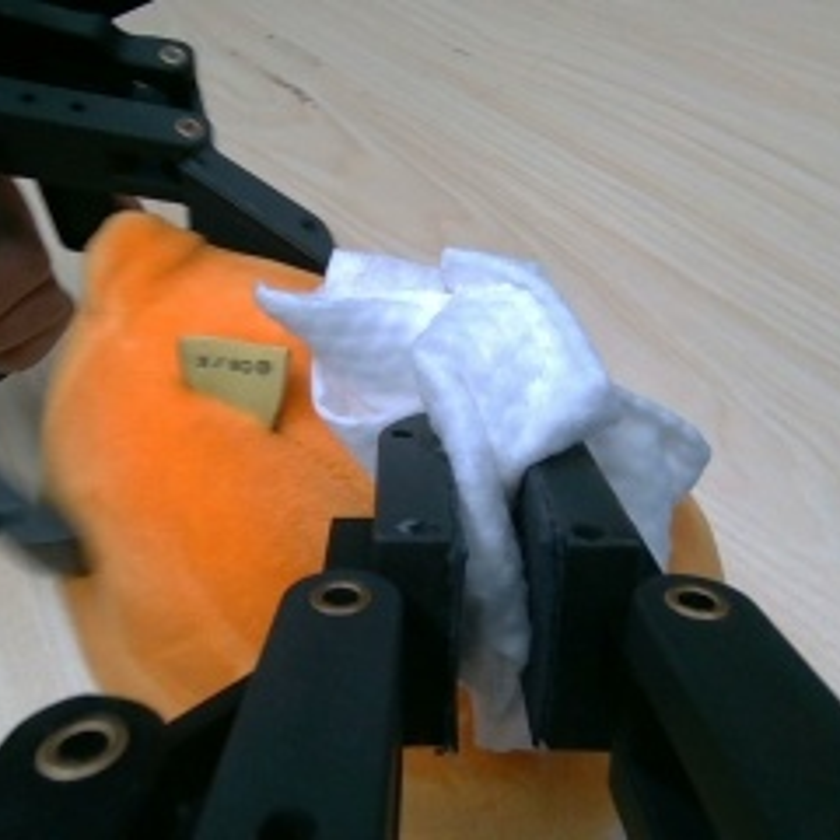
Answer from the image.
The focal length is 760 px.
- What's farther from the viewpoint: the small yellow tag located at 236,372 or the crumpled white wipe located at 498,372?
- the small yellow tag
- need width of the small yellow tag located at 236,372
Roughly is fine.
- 1 centimeter
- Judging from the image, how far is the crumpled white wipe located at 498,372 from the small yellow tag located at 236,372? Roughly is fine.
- 4 centimeters
